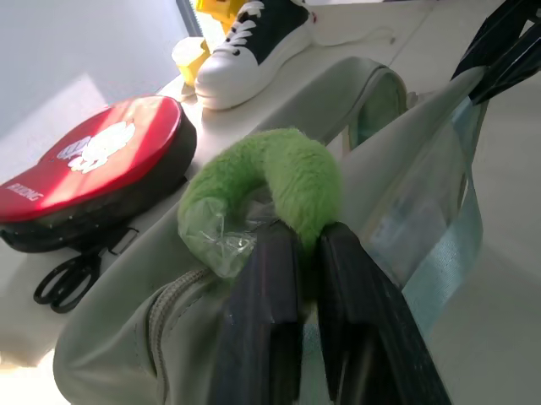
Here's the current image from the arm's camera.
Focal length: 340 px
How far away does the keychain located at (270, 180) sit from the point where this was shot? (Unit: inches)
Answer: 3.8 in.
How far does the point at (266, 62) lie from the point of view of this shot? (Unit: inches)
Answer: 19.5 in.
Who's farther from the camera here, the point at (57, 195) or the point at (324, 343)?
Answer: The point at (57, 195).
I wonder if the point at (201, 219) is further away from the camera than the point at (117, 247).
Answer: No.
Report the depth value at the point at (161, 360). (Unit: inches)
Answer: 3.9 in.
Please report the distance between the lens and the point at (2, 291). (Unit: inches)
Answer: 13.8 in.
